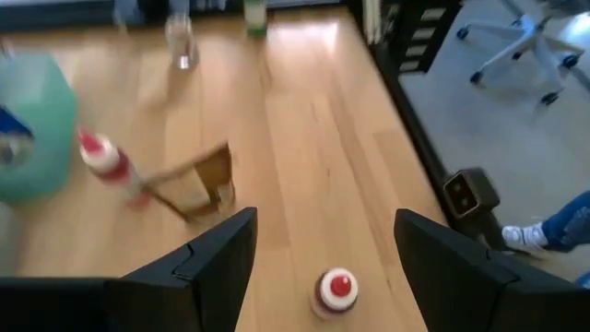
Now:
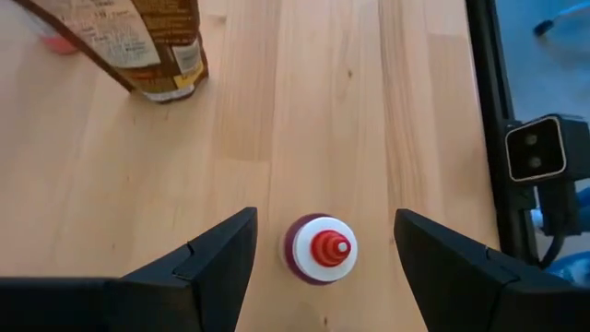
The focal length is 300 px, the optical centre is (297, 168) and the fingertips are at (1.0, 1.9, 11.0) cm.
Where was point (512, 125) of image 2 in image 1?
[446, 180]
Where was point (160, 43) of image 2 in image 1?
[211, 189]
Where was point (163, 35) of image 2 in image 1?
[213, 184]
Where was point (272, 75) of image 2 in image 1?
[277, 187]
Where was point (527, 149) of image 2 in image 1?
[458, 194]
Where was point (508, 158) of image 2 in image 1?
[450, 202]
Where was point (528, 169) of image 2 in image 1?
[463, 207]
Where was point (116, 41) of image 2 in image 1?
[186, 196]
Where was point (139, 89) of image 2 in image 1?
[192, 216]
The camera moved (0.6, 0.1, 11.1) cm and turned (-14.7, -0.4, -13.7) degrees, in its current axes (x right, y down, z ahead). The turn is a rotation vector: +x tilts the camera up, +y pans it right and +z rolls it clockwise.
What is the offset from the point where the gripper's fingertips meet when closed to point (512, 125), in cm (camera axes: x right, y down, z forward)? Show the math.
In image 1: (446, 180)
Lens distortion: small
Without the rotation = (446, 180) rotated by (14.7, 0.4, 13.7) degrees = (452, 139)
Disparity in x = 452 − 512 = -60 px
Pixels from centre = 452 − 297 = 155 px
Depth = (focal length × move right − pixels from centre × move ahead) / disparity = (300 × 0.6 − 155 × 11.1) / (-60) = (180 − 1720.5) / (-60) = -1540.5 / (-60) = 25.7 cm
Right of the camera ≈ 18.6 cm
Down from the camera ≈ -3.7 cm
Offset = (right, down, depth) − fingertips = (18.6, -3.7, 25.7) − (1.0, 1.9, 11.0) = (17.6, -5.6, 14.7) cm
Between the fingers? no
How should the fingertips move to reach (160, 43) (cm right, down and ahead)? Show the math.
In image 1: (211, 189)
Lens distortion: small
Without the rotation = (211, 189) rotated by (14.7, 0.4, 13.7) degrees = (218, 91)
Disparity in x = 218 − 160 = 58 px
Pixels from centre = 218 − 297 = -79 px
Depth = (focal length × move right − pixels from centre × move ahead) / disparity = (300 × 0.6 − (-79) × 11.1) / 58 = (180 − (-876.9)) / 58 = 1056.9 / 58 = 18.2 cm
Right of the camera ≈ -8.5 cm
Down from the camera ≈ -7.7 cm
Offset = (right, down, depth) − fingertips = (-8.5, -7.7, 18.2) − (1.0, 1.9, 11.0) = (-9.5, -9.6, 7.2) cm
Between the fingers? no
